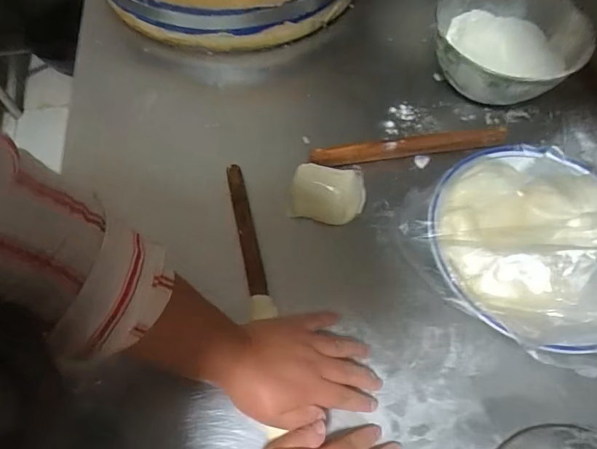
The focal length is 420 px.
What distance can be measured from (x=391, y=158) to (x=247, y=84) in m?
0.283

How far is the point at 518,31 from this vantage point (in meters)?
0.606

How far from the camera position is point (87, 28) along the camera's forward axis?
0.684 meters

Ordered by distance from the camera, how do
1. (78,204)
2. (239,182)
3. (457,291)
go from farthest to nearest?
(239,182) → (457,291) → (78,204)

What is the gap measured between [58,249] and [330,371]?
0.263 m

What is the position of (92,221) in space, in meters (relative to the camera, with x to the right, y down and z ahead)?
(-0.146, -0.002, 0.300)

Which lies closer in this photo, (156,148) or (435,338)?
(435,338)

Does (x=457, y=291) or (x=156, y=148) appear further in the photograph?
(x=156, y=148)

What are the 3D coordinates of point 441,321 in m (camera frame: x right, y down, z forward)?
(0.161, 0.109, 0.476)

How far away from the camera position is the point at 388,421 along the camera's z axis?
42.6 centimetres

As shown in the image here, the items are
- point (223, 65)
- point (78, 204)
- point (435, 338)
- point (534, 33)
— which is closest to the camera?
point (78, 204)

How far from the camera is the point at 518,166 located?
471 millimetres

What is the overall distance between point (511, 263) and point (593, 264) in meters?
0.061

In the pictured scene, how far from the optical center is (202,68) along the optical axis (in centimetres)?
68.8

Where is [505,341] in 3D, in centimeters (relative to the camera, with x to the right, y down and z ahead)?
(22.5, 12.7, 46.1)

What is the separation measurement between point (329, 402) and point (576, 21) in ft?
1.866

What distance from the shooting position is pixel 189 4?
59.8 centimetres

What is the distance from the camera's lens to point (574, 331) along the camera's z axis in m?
0.372

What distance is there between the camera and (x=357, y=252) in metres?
0.529

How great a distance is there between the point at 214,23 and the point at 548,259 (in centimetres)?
52.8

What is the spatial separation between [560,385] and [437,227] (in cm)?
21.6

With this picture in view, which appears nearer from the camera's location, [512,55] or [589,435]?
[589,435]

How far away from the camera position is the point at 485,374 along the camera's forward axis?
44.7 centimetres
